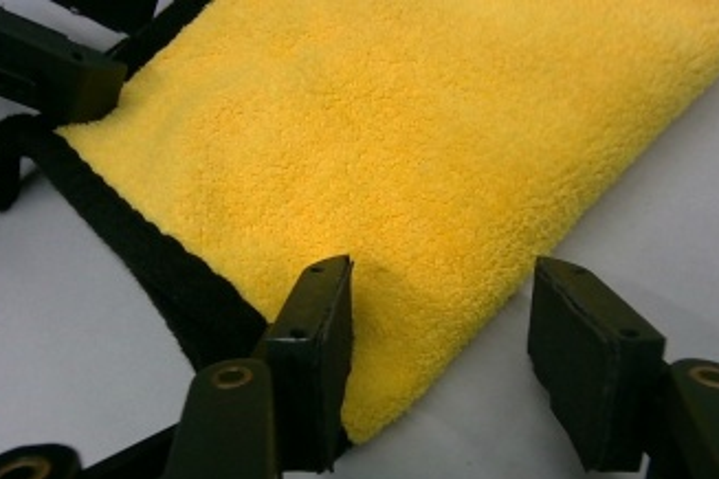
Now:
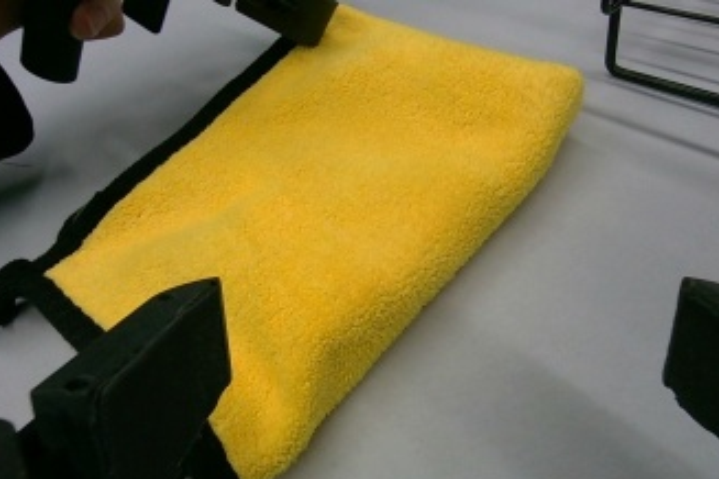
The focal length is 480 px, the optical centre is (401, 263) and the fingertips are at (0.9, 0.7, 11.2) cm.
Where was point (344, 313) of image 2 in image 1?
[478, 224]
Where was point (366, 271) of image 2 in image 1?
[506, 166]
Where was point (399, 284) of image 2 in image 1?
[553, 183]
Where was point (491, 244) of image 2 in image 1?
[670, 135]
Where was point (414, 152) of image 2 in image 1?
[564, 2]
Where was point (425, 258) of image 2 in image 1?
[590, 148]
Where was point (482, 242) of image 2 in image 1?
[661, 131]
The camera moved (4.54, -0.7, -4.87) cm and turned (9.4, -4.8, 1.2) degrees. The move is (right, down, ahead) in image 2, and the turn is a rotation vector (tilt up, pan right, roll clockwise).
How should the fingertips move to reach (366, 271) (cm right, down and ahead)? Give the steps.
In image 1: (506, 166)
Lens distortion: small
Corrected for the turn = (506, 166) rotated by (-9.4, 4.8, -1.2) degrees = (545, 242)
Parallax in x = 545 - 366 = 179 px
Pixels from centre = 545 - 401 = 144 px
Depth = (focal length * move right - pixels from centre * move ahead) / parallax = (480 * 4.54 - 144 * (-4.87)) / 179 = (2179.2 - (-701.28)) / 179 = 2880.48 / 179 = 16.1 cm
Right of the camera = (x - centre x) * depth / focal length = (366 - 401) * 16.1 / 480 = -1.2 cm
Down from the camera = (y - centre y) * depth / focal length = (271 - 263) * 16.1 / 480 = 0.3 cm
From the fingertips = (right, down, depth) - fingertips = (-1.2, 0.3, 16.1) - (0.9, 0.7, 11.2) = (-2.1, -0.4, 4.9) cm
If I closed now, would that point be between the fingertips? no
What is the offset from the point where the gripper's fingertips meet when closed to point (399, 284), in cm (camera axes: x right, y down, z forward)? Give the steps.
In image 1: (553, 183)
Lens distortion: small
Corrected for the turn = (553, 183) rotated by (-9.4, 4.8, -1.2) degrees = (595, 258)
Parallax in x = 595 - 399 = 196 px
Pixels from centre = 595 - 401 = 194 px
Depth = (focal length * move right - pixels from centre * move ahead) / parallax = (480 * 4.54 - 194 * (-4.87)) / 196 = (2179.2 - (-944.78)) / 196 = 3123.98 / 196 = 15.9 cm
Right of the camera = (x - centre x) * depth / focal length = (399 - 401) * 15.9 / 480 = -0.1 cm
Down from the camera = (y - centre y) * depth / focal length = (284 - 263) * 15.9 / 480 = 0.7 cm
From the fingertips = (right, down, depth) - fingertips = (-0.1, 0.7, 15.9) - (0.9, 0.7, 11.2) = (-1.0, 0.0, 4.7) cm
If I closed now, would that point be between the fingertips? no
